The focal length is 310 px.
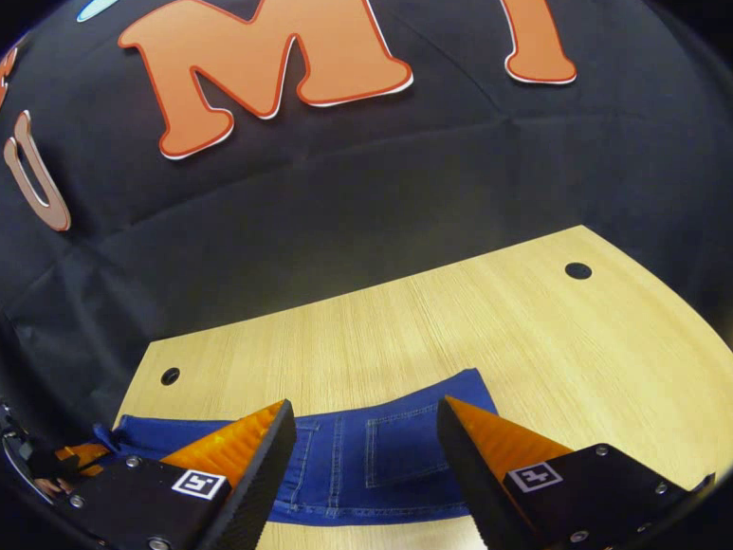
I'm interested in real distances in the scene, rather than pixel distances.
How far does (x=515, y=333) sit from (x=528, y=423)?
0.161m

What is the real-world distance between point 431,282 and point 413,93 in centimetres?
36.5

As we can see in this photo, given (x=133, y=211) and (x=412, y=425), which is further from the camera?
(x=133, y=211)

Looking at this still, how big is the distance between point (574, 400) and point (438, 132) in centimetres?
42.4

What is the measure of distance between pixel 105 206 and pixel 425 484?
58.6 centimetres

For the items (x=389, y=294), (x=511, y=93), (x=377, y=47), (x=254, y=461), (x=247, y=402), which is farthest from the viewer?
(x=389, y=294)

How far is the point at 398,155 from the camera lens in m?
0.380

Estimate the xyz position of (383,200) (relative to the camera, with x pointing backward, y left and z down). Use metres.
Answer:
(-0.429, -0.025, -0.122)

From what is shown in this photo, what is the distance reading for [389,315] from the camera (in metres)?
0.502

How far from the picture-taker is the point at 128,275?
0.436 metres

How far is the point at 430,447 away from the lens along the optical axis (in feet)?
0.843

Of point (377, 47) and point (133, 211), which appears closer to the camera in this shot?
point (377, 47)

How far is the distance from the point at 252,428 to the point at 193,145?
14.72 inches

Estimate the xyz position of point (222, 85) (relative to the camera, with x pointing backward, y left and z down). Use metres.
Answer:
(-0.263, 0.168, -0.256)

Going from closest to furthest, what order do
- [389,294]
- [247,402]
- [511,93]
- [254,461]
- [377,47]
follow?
[254,461], [377,47], [511,93], [247,402], [389,294]

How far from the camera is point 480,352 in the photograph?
0.386 metres

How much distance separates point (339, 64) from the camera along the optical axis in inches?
10.78

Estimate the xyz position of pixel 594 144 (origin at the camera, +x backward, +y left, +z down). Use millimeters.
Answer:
(-391, -422, -272)

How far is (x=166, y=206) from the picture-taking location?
1.190 feet

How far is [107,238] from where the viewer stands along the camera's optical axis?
371 millimetres

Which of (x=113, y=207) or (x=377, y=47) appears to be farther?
(x=113, y=207)

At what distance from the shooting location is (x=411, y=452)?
0.845 ft

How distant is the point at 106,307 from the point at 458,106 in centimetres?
77.5
